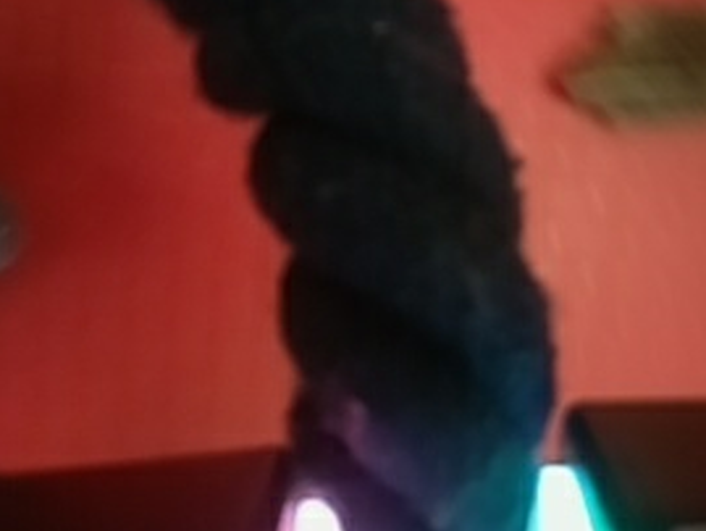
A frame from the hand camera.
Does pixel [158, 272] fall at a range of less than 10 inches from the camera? Yes
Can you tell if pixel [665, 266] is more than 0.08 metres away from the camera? Yes
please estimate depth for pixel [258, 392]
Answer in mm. 160 millimetres
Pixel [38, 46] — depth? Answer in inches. 5.9 inches
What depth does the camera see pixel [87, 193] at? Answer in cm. 15.4 centimetres
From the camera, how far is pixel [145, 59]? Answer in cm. 15.1 centimetres
